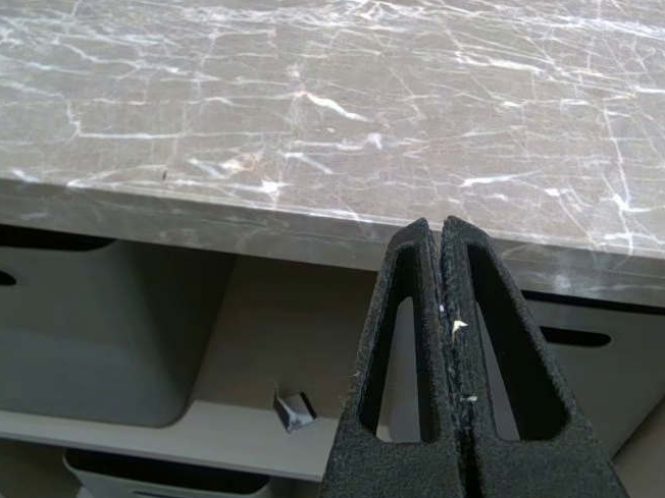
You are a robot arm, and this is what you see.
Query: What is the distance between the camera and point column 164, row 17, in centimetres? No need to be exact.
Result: 47 cm.
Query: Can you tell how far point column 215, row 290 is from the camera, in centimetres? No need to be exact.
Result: 79 cm.
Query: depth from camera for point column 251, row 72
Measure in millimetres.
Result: 425 mm.
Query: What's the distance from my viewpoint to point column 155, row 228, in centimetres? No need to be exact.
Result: 36 cm.
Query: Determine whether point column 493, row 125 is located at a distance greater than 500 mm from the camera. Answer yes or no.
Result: No.
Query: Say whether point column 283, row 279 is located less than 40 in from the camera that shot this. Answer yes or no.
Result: Yes.
